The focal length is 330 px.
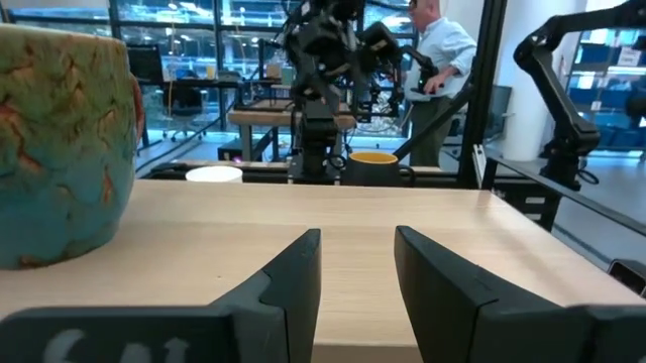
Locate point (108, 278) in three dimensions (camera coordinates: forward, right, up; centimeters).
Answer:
(16.5, -11.1, -4.8)

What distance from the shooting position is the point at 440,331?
0.238 ft

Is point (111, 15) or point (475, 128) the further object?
point (111, 15)

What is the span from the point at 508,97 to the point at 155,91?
4.278m

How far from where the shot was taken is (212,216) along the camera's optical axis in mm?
246

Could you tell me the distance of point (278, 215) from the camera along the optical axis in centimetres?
25.3

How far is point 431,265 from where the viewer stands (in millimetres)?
76

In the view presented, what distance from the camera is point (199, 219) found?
0.783 feet

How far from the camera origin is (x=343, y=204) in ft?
0.919

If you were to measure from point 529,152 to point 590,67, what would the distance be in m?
1.222

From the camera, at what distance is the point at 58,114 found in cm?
14.6

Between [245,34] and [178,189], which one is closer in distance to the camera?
[178,189]

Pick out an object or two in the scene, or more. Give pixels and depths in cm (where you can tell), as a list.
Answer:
- brown-olive mug (61,142): 15.0 cm
- person (439,50)

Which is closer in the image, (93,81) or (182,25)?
(93,81)

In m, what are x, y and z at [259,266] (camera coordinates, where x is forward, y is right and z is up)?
(0.184, -0.037, -0.046)

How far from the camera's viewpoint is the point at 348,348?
13.2 centimetres

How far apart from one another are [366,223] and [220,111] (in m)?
3.648

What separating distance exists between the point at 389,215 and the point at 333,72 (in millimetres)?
353
